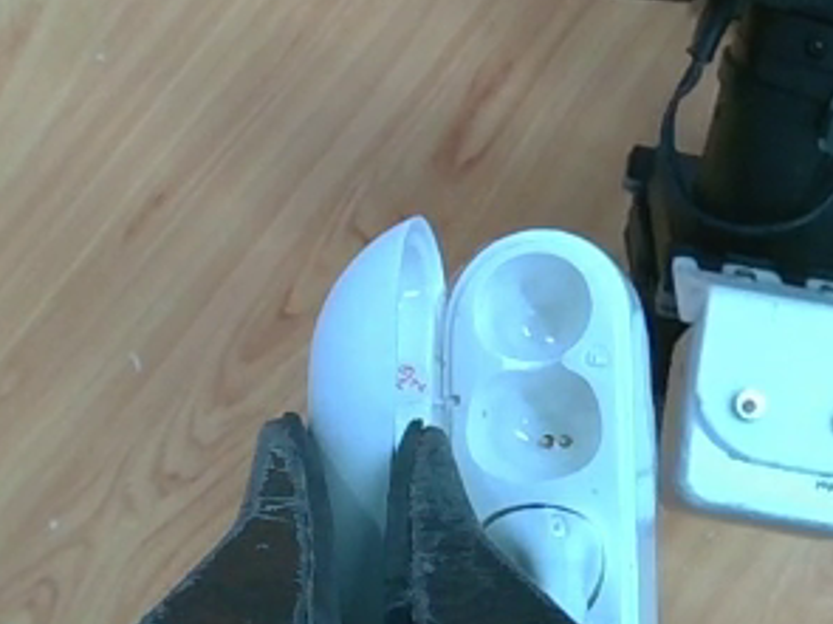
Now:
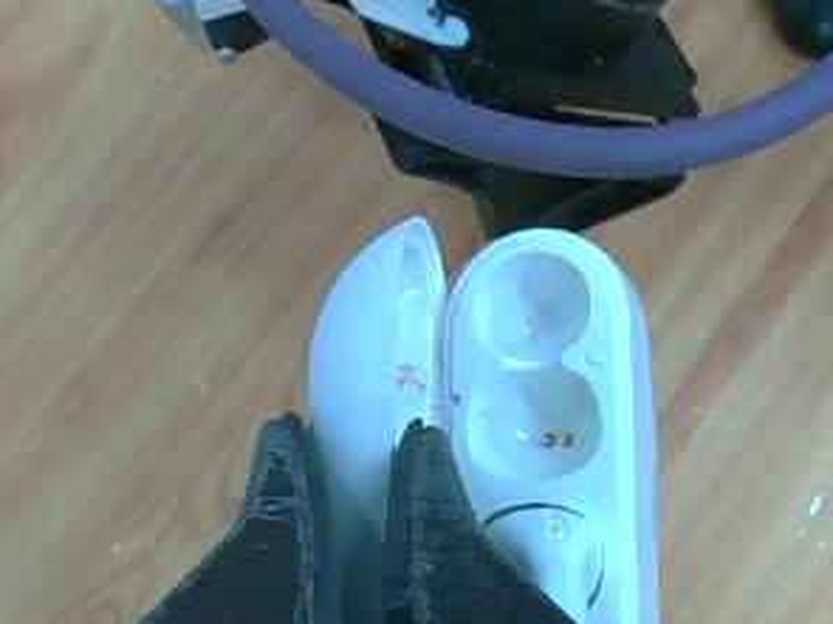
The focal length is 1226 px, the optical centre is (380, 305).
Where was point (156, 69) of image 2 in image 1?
[89, 50]
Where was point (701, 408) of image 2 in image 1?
hidden
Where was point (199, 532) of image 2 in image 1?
[135, 507]
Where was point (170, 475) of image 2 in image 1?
[106, 451]
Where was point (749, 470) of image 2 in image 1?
hidden
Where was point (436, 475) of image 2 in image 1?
on the gripper
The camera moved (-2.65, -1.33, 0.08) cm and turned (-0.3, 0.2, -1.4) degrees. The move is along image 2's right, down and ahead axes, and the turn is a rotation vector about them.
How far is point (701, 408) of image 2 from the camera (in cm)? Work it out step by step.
Same point in image 1: hidden, so can't triangulate
Depth ≈ 43.0 cm
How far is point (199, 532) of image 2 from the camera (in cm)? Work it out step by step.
Same point in image 1: (135, 507)
Lens distortion: small
Corrected for the turn = (135, 507) rotated by (0.3, -0.2, 1.4) degrees = (126, 494)
Disparity in x = 126 - 199 = -73 px
Pixels from centre = 126 - 380 = -254 px
Depth = (focal length * move right - pixels from centre * move ahead) / disparity = (1226 * (-2.65) - (-254) * 0.08) / (-73) = (-3248.9 - (-20.32)) / (-73) = -3228.58 / (-73) = 44.2 cm
